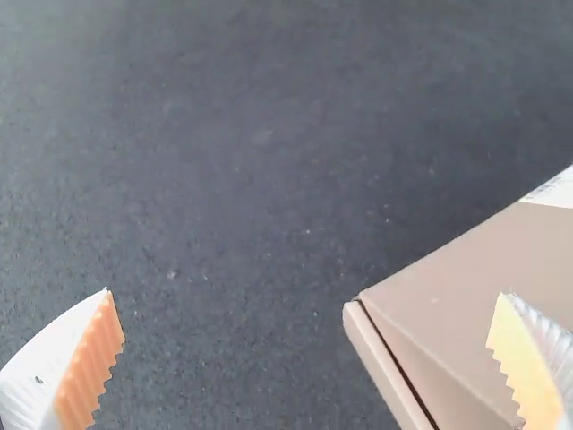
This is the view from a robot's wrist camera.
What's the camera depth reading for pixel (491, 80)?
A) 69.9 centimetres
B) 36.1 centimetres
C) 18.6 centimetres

B)

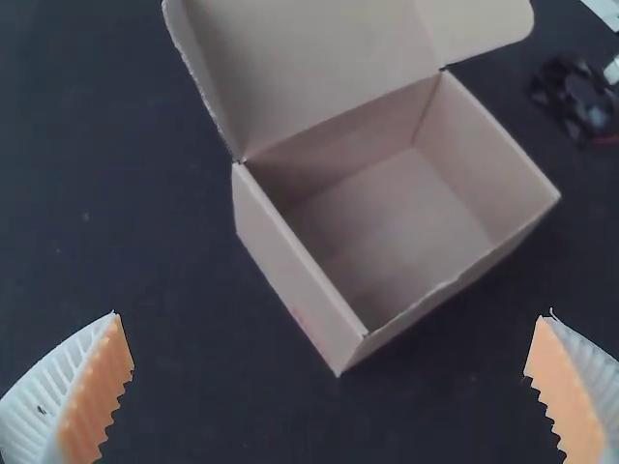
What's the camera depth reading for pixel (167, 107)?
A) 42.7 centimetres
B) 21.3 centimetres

A)

